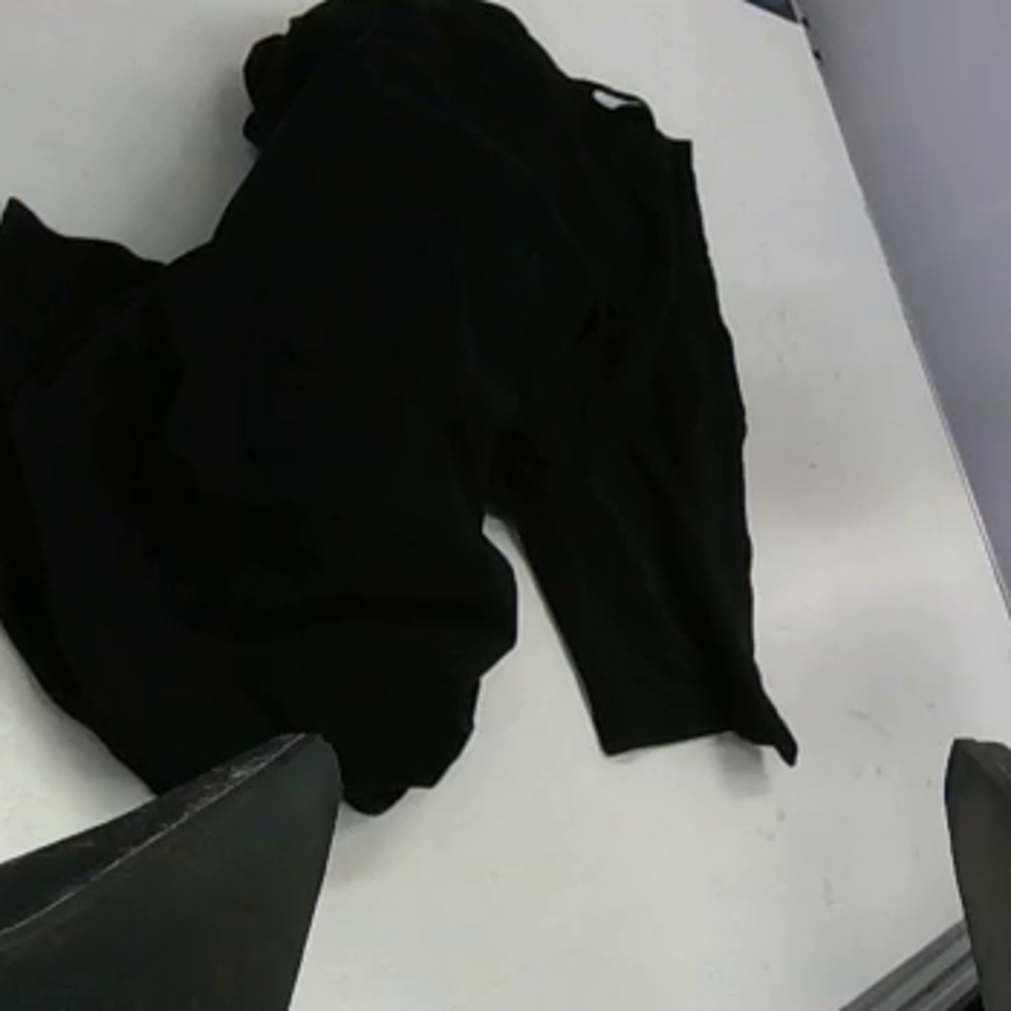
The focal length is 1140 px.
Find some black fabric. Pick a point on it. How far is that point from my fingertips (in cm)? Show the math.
Where the fingertips would meet: at (633, 765), depth ≈ 14.9 cm
Black fabric: at (244, 452), depth ≈ 38.6 cm
Ahead = object depth − fingertip depth = 38.6 − 14.9 = 23.7 cm
Right of the fingertips ≈ -14.2 cm
Down from the fingertips ≈ -8.0 cm
Distance = √(ahead² + right² + down²) = √(23.7² + (-14.2)² + (-8.0)²) = 28.8 cm
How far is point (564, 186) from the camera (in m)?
0.555
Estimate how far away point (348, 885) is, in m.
0.424
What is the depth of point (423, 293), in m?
0.416
